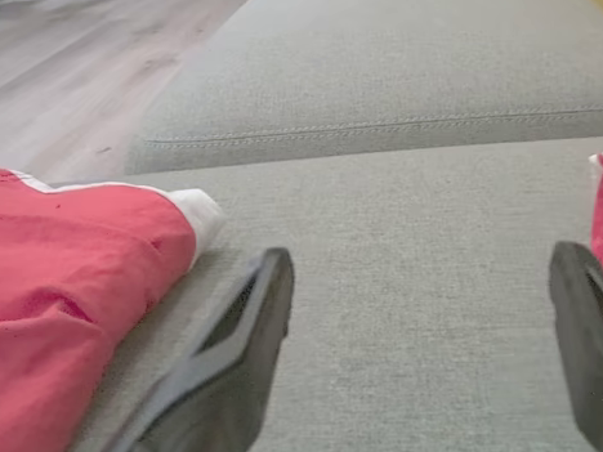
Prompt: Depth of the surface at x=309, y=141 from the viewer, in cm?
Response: roughly 58.0 cm

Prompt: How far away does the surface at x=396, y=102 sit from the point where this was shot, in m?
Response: roughly 0.575 m

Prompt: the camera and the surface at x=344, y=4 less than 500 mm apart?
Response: no

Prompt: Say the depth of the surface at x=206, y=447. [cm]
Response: roughly 7.9 cm

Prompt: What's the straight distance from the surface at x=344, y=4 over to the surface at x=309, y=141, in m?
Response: roughly 0.321 m

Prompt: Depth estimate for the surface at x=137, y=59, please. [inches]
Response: roughly 85.6 in

